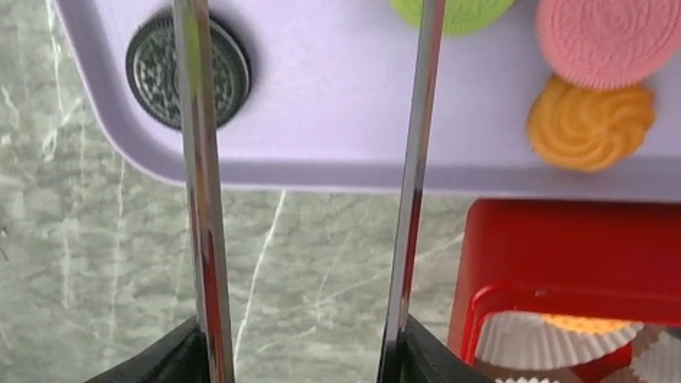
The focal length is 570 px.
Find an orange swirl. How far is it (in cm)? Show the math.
Pixel: (586, 125)
Endpoints: (527, 120), (648, 130)
Size in pixels = √((648 − 527)² + (130 − 120)²) = 121 px
Actual size ≈ 4.0 cm
Distance = focal length × actual size ÷ size in pixels = 570 × 4.0 ÷ 121 = 18.8 cm
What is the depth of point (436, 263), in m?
0.267
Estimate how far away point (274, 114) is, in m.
0.226
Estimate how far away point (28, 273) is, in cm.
32.6
